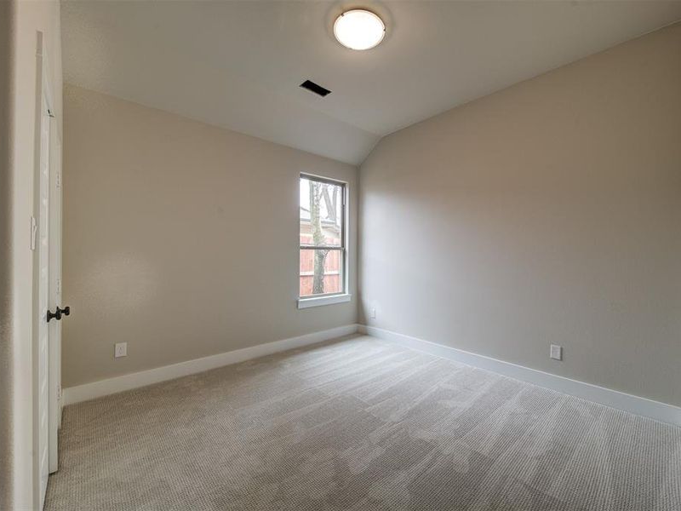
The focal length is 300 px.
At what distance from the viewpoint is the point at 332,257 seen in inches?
168

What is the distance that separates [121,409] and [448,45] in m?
3.69

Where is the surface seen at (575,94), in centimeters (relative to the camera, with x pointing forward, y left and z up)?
(242, -196, 134)

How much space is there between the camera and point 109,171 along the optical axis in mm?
2627

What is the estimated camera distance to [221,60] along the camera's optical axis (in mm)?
2558

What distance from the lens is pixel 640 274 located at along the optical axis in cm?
213

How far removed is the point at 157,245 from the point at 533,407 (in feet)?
11.3

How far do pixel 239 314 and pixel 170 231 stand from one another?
3.53 ft

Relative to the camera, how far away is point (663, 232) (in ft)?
6.69

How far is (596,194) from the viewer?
2.33 metres

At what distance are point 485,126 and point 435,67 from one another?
0.83m

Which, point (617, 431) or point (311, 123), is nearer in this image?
point (617, 431)

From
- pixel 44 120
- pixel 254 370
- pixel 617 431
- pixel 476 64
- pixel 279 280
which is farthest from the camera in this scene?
pixel 279 280

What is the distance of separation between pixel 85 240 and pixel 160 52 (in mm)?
1585

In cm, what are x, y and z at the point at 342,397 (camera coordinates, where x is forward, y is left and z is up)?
(251, -3, -116)

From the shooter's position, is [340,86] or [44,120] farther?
[340,86]

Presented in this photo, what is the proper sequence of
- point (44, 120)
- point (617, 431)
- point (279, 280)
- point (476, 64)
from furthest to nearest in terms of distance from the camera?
point (279, 280), point (476, 64), point (617, 431), point (44, 120)

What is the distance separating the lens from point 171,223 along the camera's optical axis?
2930mm

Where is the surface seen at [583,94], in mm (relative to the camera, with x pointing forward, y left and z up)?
(2380, -1995, 1320)

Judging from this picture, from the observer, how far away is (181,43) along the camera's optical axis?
238cm

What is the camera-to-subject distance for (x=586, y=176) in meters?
2.37

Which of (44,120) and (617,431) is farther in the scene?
(617,431)

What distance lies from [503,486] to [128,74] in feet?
12.4
